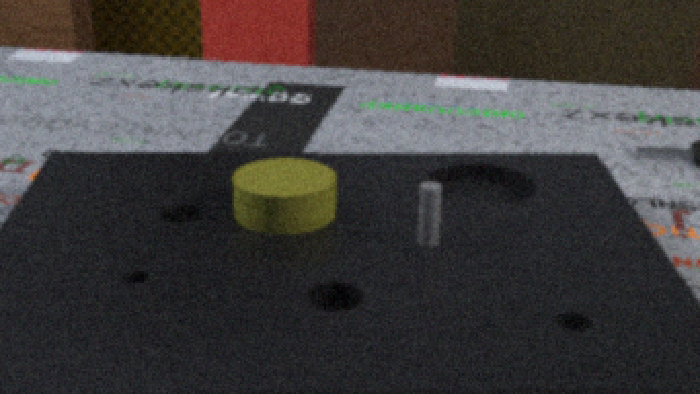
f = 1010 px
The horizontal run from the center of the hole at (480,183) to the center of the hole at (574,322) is 3 inches.
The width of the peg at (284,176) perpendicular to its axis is 1 inch.
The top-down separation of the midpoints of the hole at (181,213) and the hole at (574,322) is 4 inches.
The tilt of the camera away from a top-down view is 67°.
